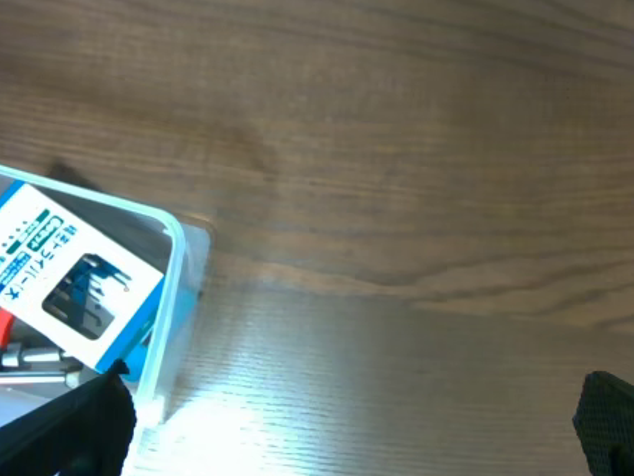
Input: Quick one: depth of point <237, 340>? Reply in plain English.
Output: 36.4 cm, roughly.
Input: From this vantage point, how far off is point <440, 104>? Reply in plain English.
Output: Depth: 35.3 cm.
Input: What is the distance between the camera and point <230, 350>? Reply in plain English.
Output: Looks like 36.4 cm.
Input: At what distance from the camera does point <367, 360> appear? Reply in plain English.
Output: Close to 35.6 cm.
